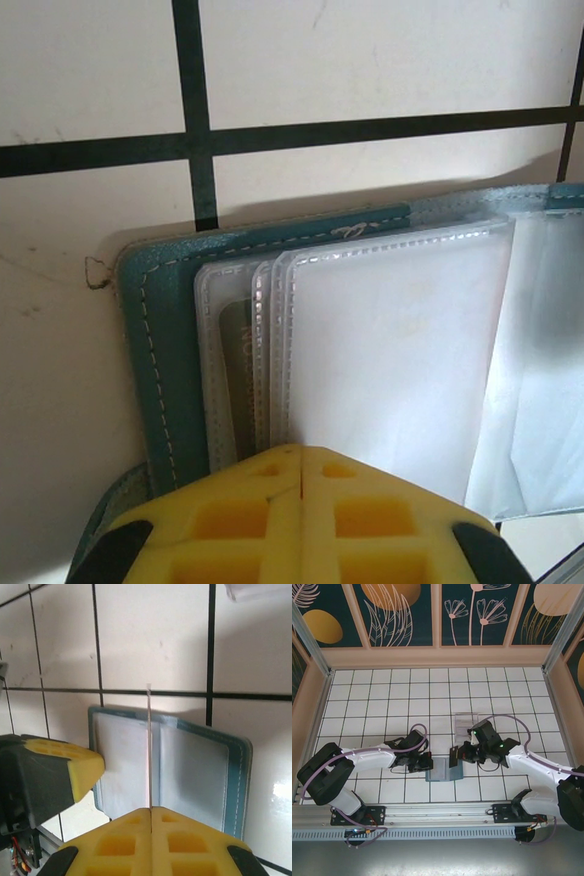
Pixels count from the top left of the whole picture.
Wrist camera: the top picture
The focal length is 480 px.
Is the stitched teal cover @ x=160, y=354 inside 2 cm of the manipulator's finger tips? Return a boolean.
False
